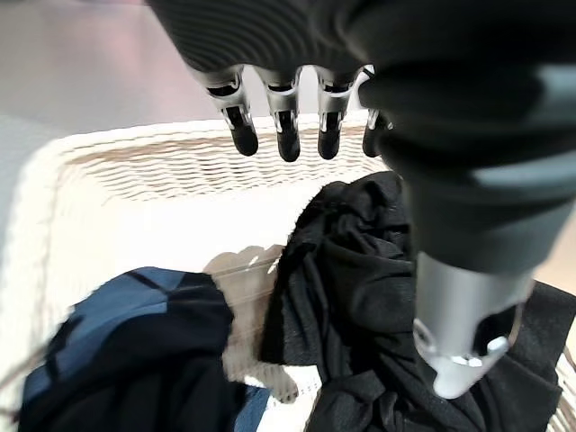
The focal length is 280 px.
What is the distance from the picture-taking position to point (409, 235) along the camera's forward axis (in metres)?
0.233

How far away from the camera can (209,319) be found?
182mm

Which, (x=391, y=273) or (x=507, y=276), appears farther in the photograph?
(x=391, y=273)

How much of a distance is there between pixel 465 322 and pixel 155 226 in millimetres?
276

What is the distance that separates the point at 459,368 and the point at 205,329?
14.2cm

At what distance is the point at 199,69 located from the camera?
0.293ft

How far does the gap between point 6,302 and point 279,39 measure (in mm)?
204

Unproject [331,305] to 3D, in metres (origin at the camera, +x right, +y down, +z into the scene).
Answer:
(0.030, 0.060, 0.229)

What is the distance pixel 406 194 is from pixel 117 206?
0.289 metres

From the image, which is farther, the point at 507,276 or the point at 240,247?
the point at 240,247

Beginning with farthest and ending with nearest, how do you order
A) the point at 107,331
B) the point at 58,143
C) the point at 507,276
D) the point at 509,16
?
1. the point at 58,143
2. the point at 107,331
3. the point at 507,276
4. the point at 509,16

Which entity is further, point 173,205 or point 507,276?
point 173,205

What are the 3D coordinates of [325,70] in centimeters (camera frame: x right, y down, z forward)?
(1.2, -6.1, 10.7)

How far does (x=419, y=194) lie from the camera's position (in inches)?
2.44

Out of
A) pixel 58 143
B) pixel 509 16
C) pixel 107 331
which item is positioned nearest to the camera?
pixel 509 16

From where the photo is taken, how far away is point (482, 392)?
0.185 m

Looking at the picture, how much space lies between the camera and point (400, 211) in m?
0.237

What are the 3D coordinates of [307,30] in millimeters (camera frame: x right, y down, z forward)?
(3, -48, 67)

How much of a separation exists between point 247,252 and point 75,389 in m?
0.169

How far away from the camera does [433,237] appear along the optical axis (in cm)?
6.5

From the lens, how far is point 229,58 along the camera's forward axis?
8.2cm

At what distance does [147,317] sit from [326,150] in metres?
0.143

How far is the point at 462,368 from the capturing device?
80 millimetres
